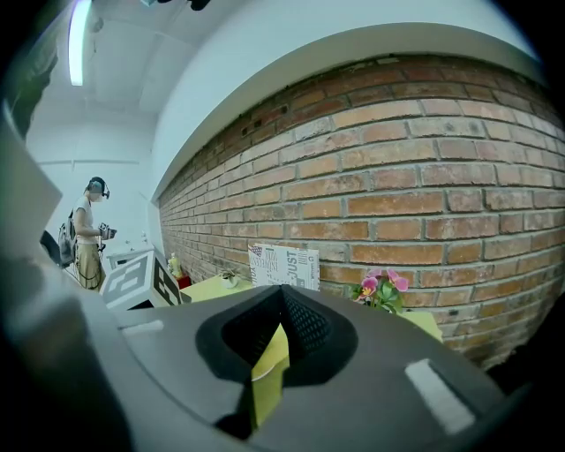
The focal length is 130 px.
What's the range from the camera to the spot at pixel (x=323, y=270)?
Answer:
Estimated at 355 millimetres.
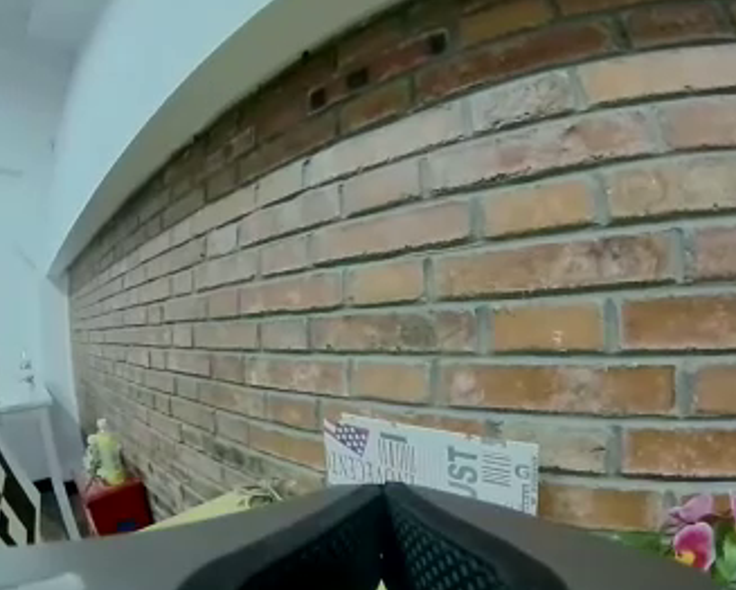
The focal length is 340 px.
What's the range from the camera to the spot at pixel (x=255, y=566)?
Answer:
Estimated at 57 millimetres.
